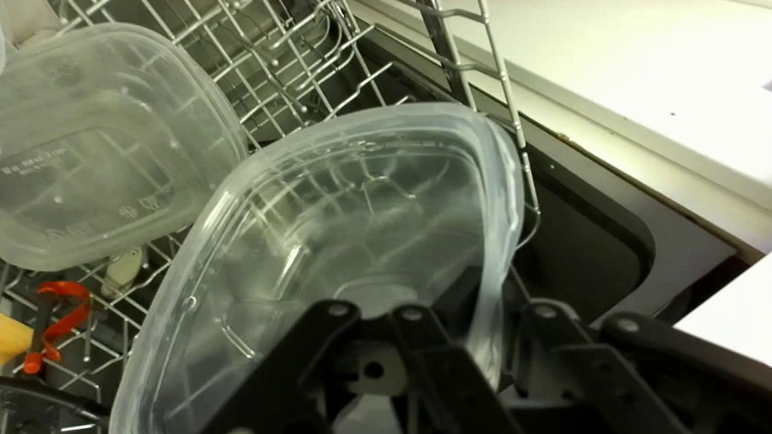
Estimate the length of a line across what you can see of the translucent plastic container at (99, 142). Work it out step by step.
Real size ≈ 15.2 cm
Edges: (43, 43), (126, 249)
Size in pixels = sqrt((126 - 43)^2 + (249 - 43)^2) = 222 px
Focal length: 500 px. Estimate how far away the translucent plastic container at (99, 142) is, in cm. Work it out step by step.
Distance from the camera = focal length * real size / size in pixels = 500 * 15.2 / 222 = 34.2 cm
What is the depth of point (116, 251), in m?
0.40
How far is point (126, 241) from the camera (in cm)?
39.2
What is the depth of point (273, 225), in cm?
22.6
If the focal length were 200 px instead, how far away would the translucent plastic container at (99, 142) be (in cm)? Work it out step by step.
Distance from the camera = focal length * real size / size in pixels = 200 * 15.2 / 222 = 13.7 cm
